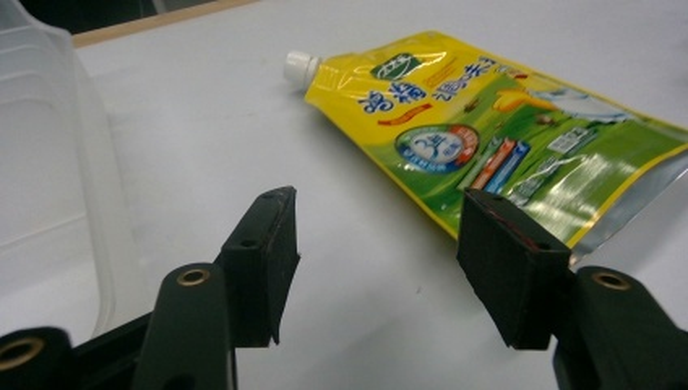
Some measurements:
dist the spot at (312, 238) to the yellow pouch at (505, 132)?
0.103 m.
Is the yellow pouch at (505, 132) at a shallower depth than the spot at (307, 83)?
Yes.
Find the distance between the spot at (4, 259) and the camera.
0.159 m.
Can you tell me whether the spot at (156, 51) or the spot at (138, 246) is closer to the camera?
The spot at (138, 246).
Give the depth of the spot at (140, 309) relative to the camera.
0.141 m.
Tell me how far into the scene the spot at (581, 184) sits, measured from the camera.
0.131 m.
